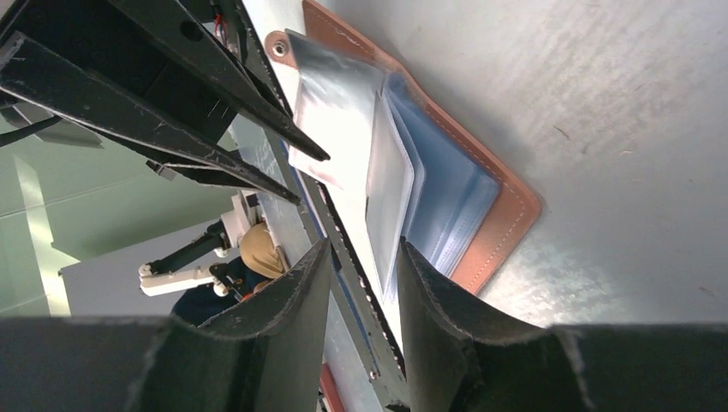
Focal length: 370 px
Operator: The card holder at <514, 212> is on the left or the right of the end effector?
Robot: right
